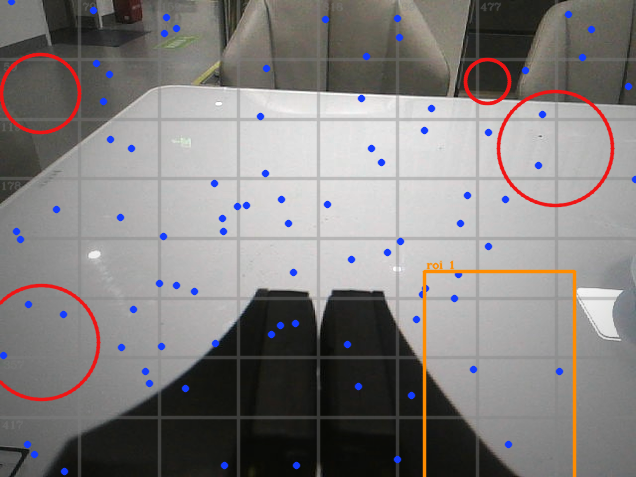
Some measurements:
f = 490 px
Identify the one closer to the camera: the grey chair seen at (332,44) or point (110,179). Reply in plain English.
Point (110,179) is nearer.
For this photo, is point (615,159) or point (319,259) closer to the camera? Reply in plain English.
Point (319,259) is nearer.
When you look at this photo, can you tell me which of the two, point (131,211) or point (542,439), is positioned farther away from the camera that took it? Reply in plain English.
My answer is point (131,211).
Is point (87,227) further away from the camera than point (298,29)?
no
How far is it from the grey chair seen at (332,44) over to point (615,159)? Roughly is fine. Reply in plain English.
They're about 66 centimetres apart.
